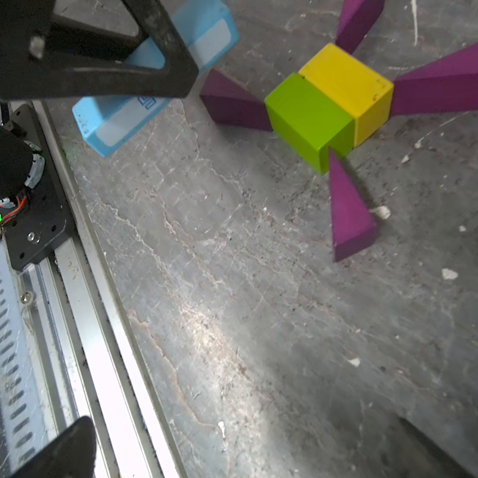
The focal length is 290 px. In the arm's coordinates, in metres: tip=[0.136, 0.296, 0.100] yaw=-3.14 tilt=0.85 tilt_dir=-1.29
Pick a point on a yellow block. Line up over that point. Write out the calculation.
Yellow block: pixel (356, 88)
Where the gripper would land: (293, 405)
Gap right in the picture: about 0.054 m
Gap up in the picture: about 0.177 m
Picture right, in the arm's axes = (cos(yaw), sin(yaw)) = (cos(-3.14), sin(-3.14)) = (-1.000, -0.002)
Picture up, in the arm's axes = (-sin(yaw), cos(yaw)) = (0.002, -1.000)
Move = gap right * picture right + gap up * picture up = 0.054 * (-1.000, -0.002) + 0.177 * (0.002, -1.000) = (-0.054, -0.177) m
Target = tip + move = (0.136, 0.296) + (-0.054, -0.177) = (0.082, 0.119) m
Distance to move = sqrt((-0.054)^2 + (-0.177)^2) = 0.185 m
Lined up before moving (within 0.02 m)? 0.185 >= 0.02, so no
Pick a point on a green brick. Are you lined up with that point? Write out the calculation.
Green brick: pixel (310, 121)
Where the gripper would land: (293, 405)
Gap right in the picture: about 0.024 m
Gap up in the picture: about 0.161 m
Picture right, in the arm's axes = (cos(yaw), sin(yaw)) = (cos(-3.14), sin(-3.14)) = (-1.000, -0.002)
Picture up, in the arm's axes = (-sin(yaw), cos(yaw)) = (0.002, -1.000)
Move = gap right * picture right + gap up * picture up = 0.024 * (-1.000, -0.002) + 0.161 * (0.002, -1.000) = (-0.024, -0.161) m
Target = tip + move = (0.136, 0.296) + (-0.024, -0.161) = (0.112, 0.135) m
Distance to move = sqrt((-0.024)^2 + (-0.161)^2) = 0.163 m
Lined up (within 0.02 m)? 0.163 >= 0.02, so no
